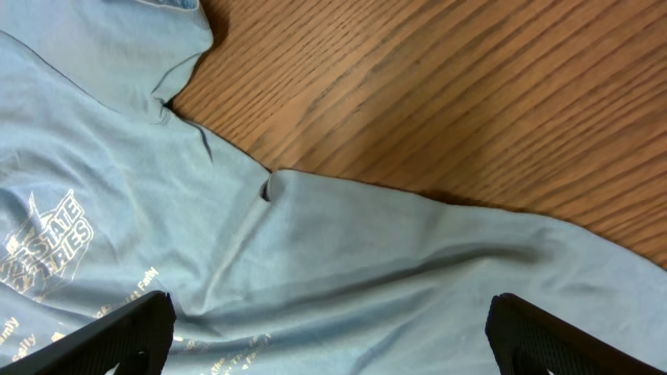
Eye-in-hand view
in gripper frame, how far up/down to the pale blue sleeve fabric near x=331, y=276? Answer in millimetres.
Move 80 mm down.
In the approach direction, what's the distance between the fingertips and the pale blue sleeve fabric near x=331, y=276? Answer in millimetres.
It's 111 mm.
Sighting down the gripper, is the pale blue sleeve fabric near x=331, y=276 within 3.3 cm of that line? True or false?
False
